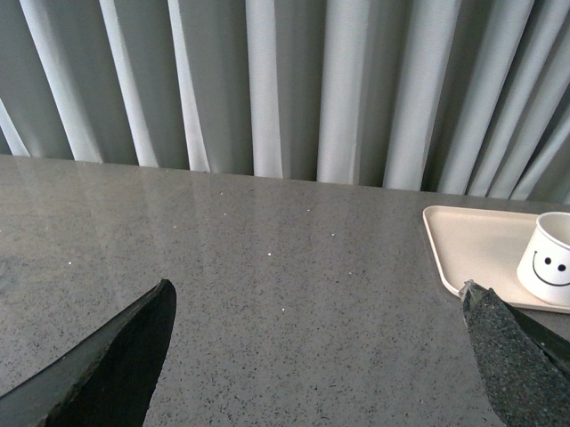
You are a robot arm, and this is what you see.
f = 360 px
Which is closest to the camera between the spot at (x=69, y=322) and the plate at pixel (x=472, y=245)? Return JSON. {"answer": "spot at (x=69, y=322)"}
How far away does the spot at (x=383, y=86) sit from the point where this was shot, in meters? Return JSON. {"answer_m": 0.608}
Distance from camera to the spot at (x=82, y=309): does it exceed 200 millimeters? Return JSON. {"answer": true}
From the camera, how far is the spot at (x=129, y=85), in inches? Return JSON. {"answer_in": 25.6}
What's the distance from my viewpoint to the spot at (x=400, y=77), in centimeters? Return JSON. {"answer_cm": 58.9}
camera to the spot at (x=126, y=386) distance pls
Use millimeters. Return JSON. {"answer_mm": 75}
